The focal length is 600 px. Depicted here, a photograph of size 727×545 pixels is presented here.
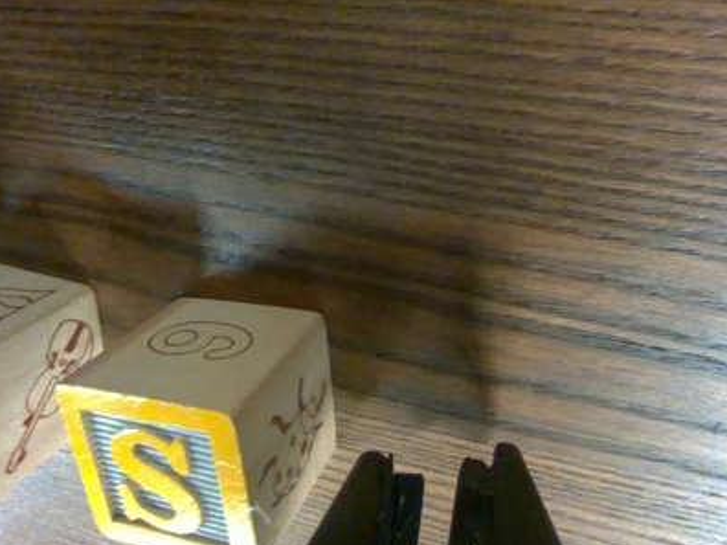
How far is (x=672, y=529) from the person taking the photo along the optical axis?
0.325ft

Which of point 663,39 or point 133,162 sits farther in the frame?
point 133,162

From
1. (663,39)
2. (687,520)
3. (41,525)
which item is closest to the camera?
(663,39)

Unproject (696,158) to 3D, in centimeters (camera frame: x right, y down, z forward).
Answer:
(4.5, -1.5, 7.7)

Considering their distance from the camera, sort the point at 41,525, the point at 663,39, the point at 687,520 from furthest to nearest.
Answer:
the point at 41,525
the point at 687,520
the point at 663,39

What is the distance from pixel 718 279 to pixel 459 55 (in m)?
0.05

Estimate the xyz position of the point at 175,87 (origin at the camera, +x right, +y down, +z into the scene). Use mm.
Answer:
(-31, -30, 99)

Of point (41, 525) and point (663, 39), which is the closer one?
point (663, 39)

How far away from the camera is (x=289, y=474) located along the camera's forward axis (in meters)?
0.10

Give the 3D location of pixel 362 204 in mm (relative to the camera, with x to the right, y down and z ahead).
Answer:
(0, -11, 96)

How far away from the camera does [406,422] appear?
110mm

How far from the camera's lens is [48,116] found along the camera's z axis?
0.363ft

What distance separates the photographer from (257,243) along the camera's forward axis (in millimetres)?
106

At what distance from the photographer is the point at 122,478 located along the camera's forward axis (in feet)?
0.31

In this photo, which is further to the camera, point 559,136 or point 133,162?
point 133,162

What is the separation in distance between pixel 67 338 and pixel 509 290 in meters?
0.08

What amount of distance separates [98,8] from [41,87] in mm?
20

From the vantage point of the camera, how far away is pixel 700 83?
7.3 centimetres

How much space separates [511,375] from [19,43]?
10.3 cm

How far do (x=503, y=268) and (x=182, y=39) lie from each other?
62 millimetres

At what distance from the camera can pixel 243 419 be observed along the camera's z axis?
0.274 feet

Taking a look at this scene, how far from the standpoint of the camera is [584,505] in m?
0.10

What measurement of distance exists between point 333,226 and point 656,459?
6.6cm
